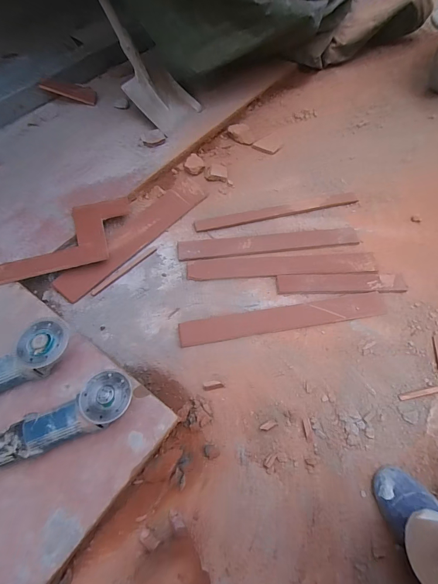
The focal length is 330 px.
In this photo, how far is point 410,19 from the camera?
145.1 cm

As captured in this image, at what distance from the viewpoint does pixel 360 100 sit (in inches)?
51.82

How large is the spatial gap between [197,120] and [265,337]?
82.9 centimetres

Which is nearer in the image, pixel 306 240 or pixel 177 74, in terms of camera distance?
pixel 306 240

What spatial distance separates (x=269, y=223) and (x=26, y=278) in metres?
0.66

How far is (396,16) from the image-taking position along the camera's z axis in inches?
56.47

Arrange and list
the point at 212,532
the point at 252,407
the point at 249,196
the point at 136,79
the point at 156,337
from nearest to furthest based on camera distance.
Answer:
the point at 212,532 → the point at 252,407 → the point at 156,337 → the point at 249,196 → the point at 136,79

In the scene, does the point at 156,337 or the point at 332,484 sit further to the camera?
the point at 156,337

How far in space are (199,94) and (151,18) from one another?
318mm

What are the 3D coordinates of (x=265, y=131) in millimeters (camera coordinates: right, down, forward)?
(169, -581, 1181)

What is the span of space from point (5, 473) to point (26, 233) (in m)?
0.58

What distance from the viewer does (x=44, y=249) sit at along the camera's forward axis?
0.85 metres

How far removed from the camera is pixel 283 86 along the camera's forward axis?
4.536 ft

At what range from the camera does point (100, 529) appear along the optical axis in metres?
0.56

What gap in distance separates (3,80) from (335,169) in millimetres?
1273

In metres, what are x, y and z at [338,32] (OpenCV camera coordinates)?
(0.502, -1.094, 1.372)

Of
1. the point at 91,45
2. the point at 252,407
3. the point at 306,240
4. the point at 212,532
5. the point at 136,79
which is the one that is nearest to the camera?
the point at 212,532

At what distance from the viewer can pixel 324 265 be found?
0.85 m

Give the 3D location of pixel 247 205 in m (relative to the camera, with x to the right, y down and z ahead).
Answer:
(0.089, -0.265, 0.998)

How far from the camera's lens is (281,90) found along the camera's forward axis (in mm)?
1373

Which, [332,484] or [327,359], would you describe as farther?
[327,359]

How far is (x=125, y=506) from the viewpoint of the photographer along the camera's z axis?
57.9 cm

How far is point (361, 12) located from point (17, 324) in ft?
5.95
